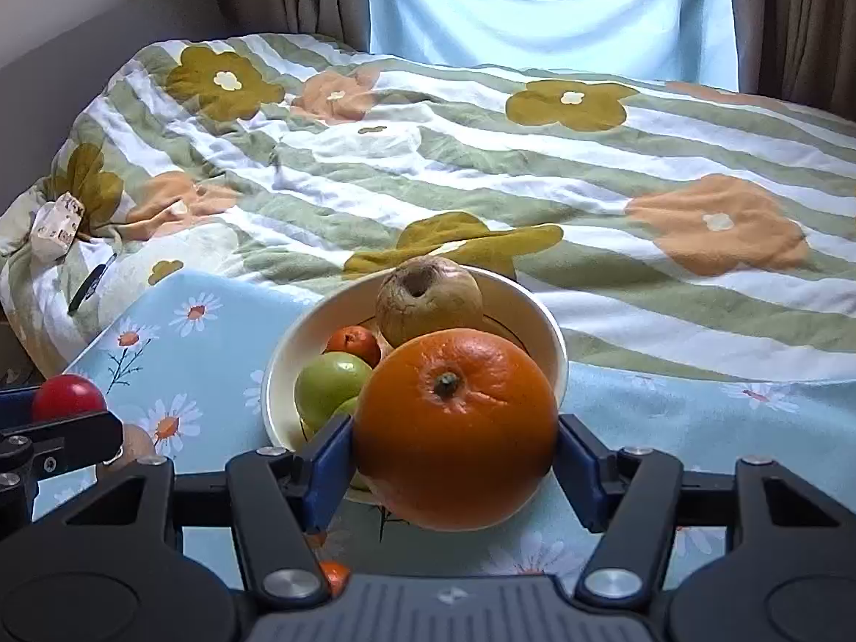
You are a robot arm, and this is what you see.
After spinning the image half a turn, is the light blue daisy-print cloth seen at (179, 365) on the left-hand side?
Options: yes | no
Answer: no
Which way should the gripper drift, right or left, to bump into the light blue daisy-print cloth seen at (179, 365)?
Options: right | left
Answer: left
